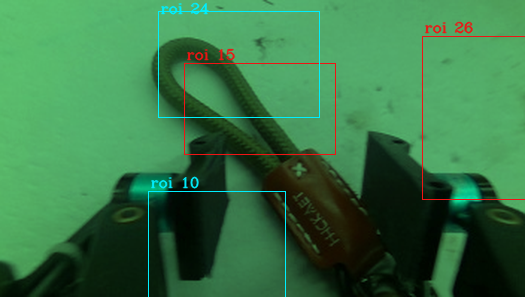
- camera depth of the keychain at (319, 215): 9.8 centimetres
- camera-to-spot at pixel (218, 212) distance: 8.5 centimetres
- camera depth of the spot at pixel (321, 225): 9.7 centimetres
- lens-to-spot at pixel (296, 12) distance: 14.6 centimetres
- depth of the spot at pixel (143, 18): 14.1 centimetres
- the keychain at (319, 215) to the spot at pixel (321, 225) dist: 0.3 centimetres
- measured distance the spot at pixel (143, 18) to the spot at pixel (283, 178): 9.5 centimetres
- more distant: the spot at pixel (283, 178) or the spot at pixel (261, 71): The spot at pixel (261, 71)
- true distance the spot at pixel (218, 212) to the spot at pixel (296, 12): 10.3 centimetres
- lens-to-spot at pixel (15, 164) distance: 11.0 centimetres
